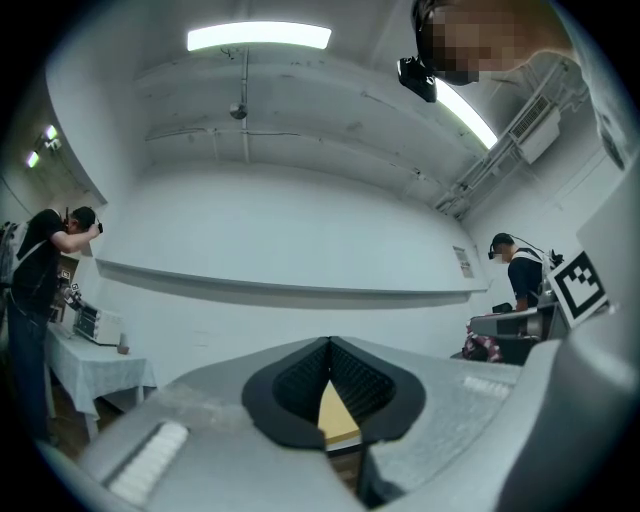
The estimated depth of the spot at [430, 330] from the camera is 4.6 feet.
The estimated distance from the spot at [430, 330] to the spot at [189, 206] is 9.6 feet.
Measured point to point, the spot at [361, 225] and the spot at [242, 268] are 4.1 feet apart.
